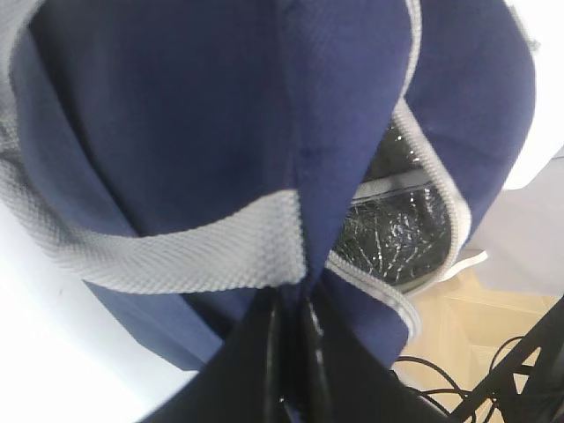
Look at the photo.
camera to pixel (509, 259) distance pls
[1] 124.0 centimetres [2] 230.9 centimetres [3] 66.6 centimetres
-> 1
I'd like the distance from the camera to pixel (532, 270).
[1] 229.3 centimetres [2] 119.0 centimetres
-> 2
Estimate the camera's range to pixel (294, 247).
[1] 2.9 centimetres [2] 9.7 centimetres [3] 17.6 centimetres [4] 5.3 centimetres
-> 2
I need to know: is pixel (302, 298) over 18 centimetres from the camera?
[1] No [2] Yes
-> 1
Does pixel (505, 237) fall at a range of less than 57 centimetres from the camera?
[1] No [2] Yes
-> 1
